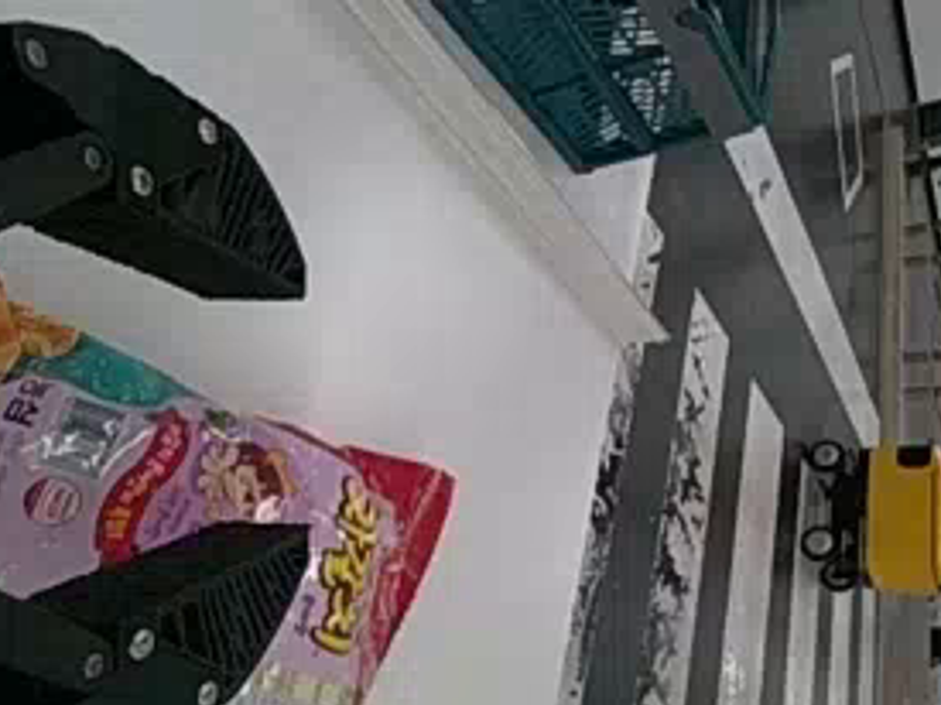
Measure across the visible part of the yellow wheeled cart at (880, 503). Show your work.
Physical size ≈ 75.4 cm
Edges: (878, 585), (883, 445)
Apparent size = √((883 − 878)² + (585 − 445)²) = 140 px
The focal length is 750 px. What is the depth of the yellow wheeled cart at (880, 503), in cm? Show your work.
Depth = focal length × physical size ÷ apparent size = 750 × 75.4 ÷ 140 = 403.9 cm
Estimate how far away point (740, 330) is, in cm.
336.0
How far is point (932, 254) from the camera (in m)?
8.221
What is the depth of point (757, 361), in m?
3.535
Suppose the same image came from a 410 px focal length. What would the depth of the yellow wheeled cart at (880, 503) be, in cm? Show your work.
Depth = focal length × physical size ÷ apparent size = 410 × 75.4 ÷ 140 = 220.8 cm
